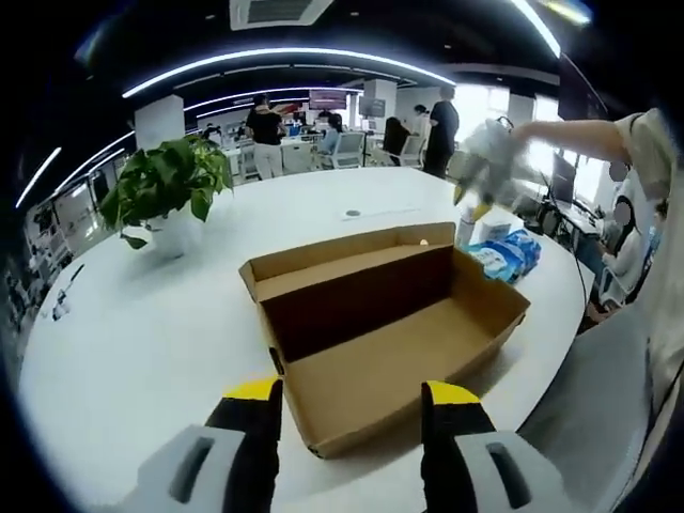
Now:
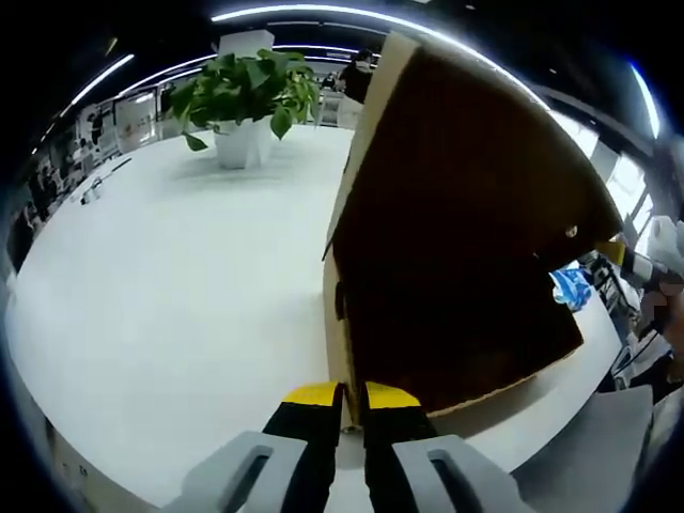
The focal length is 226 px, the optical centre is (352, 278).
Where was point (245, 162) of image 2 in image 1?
[182, 249]
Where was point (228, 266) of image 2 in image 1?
[197, 352]
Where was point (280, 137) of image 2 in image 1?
[204, 219]
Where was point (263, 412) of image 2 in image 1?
hidden
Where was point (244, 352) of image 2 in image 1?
hidden
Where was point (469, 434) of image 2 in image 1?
hidden
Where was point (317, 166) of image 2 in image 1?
[245, 231]
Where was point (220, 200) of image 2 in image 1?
[172, 292]
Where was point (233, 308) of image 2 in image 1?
[212, 385]
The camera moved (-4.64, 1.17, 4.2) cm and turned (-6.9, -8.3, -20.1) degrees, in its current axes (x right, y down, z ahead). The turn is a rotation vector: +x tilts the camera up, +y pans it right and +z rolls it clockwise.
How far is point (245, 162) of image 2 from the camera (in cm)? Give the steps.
In image 1: (182, 249)
Lens distortion: too large to triangulate
Depth: about 43.1 cm
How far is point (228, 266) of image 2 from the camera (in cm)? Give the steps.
In image 1: (197, 352)
Lens distortion: too large to triangulate
Depth: about 24.8 cm
